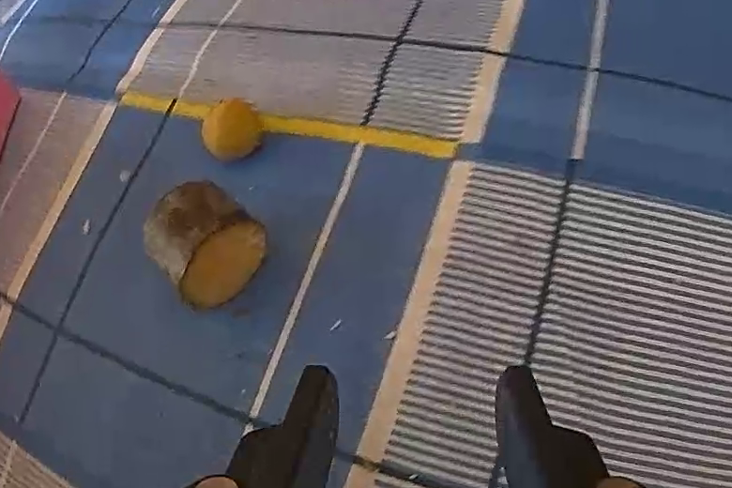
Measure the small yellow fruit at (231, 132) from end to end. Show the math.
Actual size ≈ 2.4 cm
Edges: (231, 99), (231, 160)
Apparent size = 160 − 99 = 61 px
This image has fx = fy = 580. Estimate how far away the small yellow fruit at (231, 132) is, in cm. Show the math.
Depth = focal length × actual size ÷ apparent size = 580 × 2.4 ÷ 61 = 22.8 cm
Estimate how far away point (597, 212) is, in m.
0.184
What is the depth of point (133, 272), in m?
0.205
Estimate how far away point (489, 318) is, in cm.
17.5
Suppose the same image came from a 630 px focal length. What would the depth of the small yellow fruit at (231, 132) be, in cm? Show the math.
Depth = focal length × actual size ÷ apparent size = 630 × 2.4 ÷ 61 = 24.8 cm
